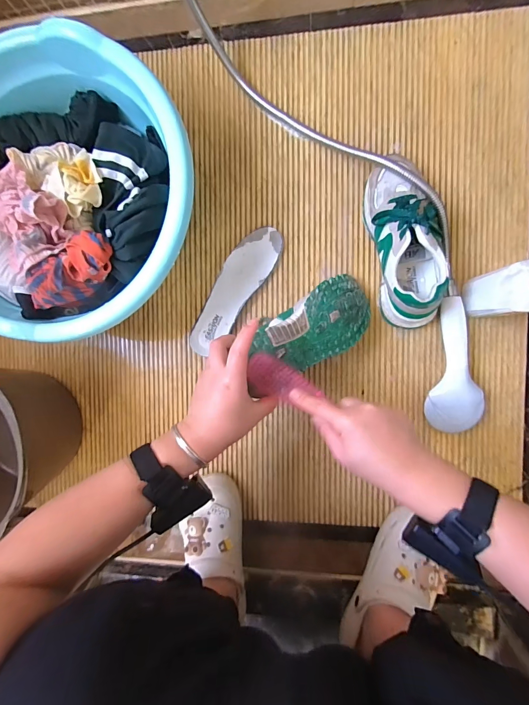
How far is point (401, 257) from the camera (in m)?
0.42
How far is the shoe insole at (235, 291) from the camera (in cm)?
55.0
